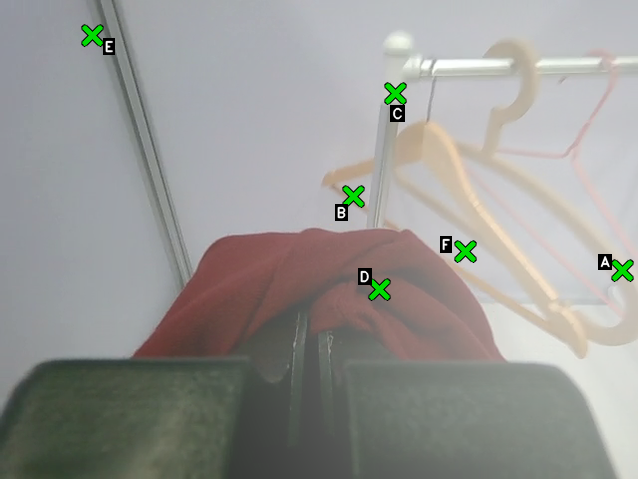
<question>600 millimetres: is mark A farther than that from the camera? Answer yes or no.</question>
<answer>no</answer>
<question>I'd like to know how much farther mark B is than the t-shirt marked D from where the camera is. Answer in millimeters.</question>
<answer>582 millimetres</answer>
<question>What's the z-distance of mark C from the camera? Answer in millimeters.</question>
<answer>388 millimetres</answer>
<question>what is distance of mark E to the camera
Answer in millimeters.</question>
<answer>498 millimetres</answer>
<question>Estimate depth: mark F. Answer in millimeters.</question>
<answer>734 millimetres</answer>
